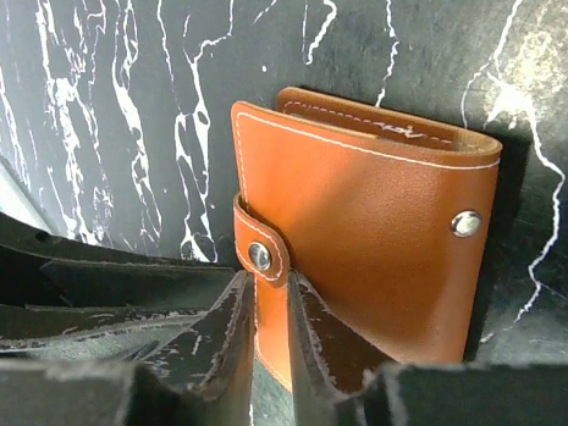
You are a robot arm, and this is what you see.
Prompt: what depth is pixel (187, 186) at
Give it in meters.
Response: 0.212 meters

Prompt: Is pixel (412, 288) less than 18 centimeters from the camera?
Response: Yes

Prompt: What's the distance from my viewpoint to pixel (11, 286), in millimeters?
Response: 179 millimeters

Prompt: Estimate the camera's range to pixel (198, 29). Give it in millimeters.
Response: 170 millimeters

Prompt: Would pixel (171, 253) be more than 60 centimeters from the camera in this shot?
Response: No

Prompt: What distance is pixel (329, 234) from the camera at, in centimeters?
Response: 13.0 centimeters

